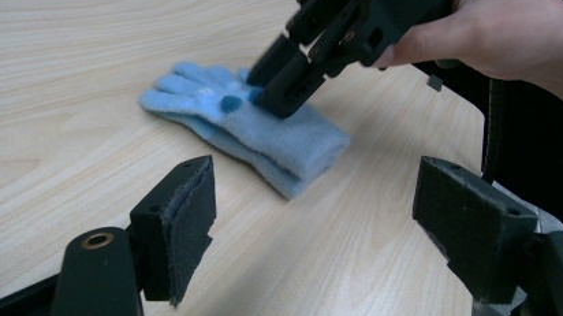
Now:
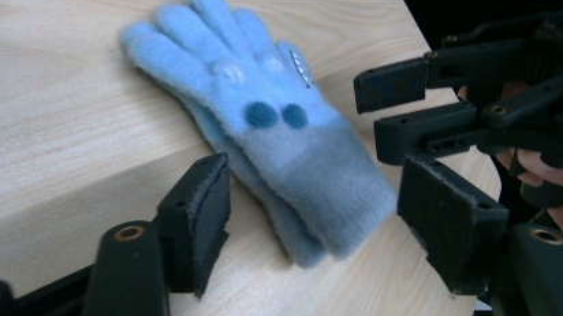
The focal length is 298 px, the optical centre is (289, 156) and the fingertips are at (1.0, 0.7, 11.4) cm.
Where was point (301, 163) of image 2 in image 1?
[266, 126]
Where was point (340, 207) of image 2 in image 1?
[296, 144]
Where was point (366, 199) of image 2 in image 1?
[316, 137]
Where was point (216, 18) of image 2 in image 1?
[192, 73]
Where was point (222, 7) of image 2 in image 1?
[195, 68]
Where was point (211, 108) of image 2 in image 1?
[198, 113]
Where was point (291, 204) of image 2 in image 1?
[264, 152]
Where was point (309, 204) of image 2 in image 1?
[274, 148]
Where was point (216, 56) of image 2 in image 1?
[194, 89]
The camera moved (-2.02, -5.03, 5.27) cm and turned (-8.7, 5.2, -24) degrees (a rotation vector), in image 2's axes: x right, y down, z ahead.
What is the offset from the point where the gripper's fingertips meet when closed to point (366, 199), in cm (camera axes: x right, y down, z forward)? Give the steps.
Match in image 1: (316, 137)
Lens distortion: small
Corrected for the turn = (316, 137) rotated by (8.7, -5.2, 24) degrees = (305, 100)
Shift in y = 100 - 199 = -99 px
Pixels from centre = 100 - 156 = -56 px
Depth = (focal length * move down - pixels from centre * move ahead) / shift = (298 * (-5.03) - (-56) * 5.27) / (-99) = (-1498.94 - (-295.12)) / (-99) = -1203.82 / (-99) = 12.2 cm
Right of the camera = (x - centre x) * depth / focal length = (366 - 289) * 12.2 / 298 = 3.2 cm
Down from the camera = (y - centre y) * depth / focal length = (199 - 156) * 12.2 / 298 = 1.8 cm
Offset = (right, down, depth) - fingertips = (3.2, 1.8, 12.2) - (1.0, 0.7, 11.4) = (2.2, 1.1, 0.8) cm
If I closed now, would that point be between the fingertips? maybe
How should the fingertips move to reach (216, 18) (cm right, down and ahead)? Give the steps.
Match in image 1: (192, 73)
Lens distortion: small
Corrected for the turn = (192, 73) rotated by (8.7, -5.2, 24) degrees = (211, -23)
Shift in y = -23 - 18 = -41 px
Pixels from centre = -23 - 156 = -179 px
Depth = (focal length * move down - pixels from centre * move ahead) / shift = (298 * (-5.03) - (-179) * 5.27) / (-41) = (-1498.94 - (-943.33)) / (-41) = -555.61 / (-41) = 13.6 cm
Right of the camera = (x - centre x) * depth / focal length = (216 - 289) * 13.6 / 298 = -3.3 cm
Down from the camera = (y - centre y) * depth / focal length = (18 - 156) * 13.6 / 298 = -6.3 cm
Offset = (right, down, depth) - fingertips = (-3.3, -6.3, 13.6) - (1.0, 0.7, 11.4) = (-4.3, -7.0, 2.2) cm
If I closed now, would that point be between the fingertips? no
